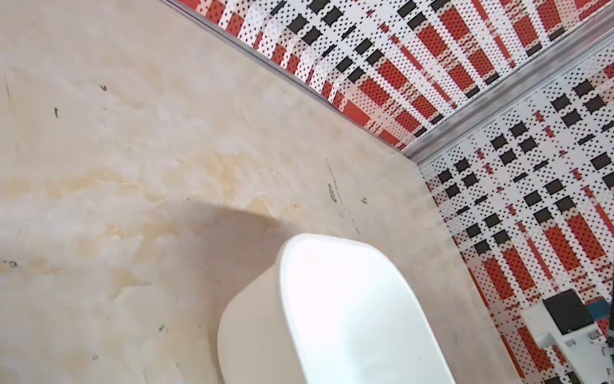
1. Answer this for the image: the spot at pixel (612, 142) closer to the camera than the spot at pixel (403, 146)?
yes
2. Could you estimate how far the spot at pixel (260, 54) is from the camera? Tell me briefly.
It's about 570mm away.
3. What depth does the camera see the spot at pixel (52, 378) at? Tell me briefly.
Maybe 164mm.
4. If I'm looking through this camera, how far away is the spot at pixel (113, 296)? Tell me briefly.
Its depth is about 207mm.
